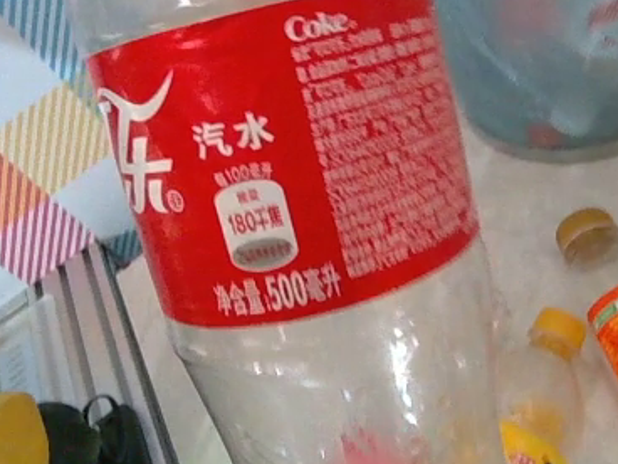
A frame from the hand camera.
For the cola bottle to reach the dark bin at (610, 56), which depth direction relative to the camera is needed: farther or closer?
=> farther
What horizontal direction in the frame should the dark bin at (610, 56) be shifted so that it lines up with the gripper?
=> left
Which vertical direction in the image should the gripper move in to line up with the cola bottle?
=> up
Going by the image alone, is the dark bin at (610, 56) on the right or the left of the cola bottle?
=> right
Which direction on screen, down or up, brings the cola bottle to the dark bin at (610, 56)?
=> up
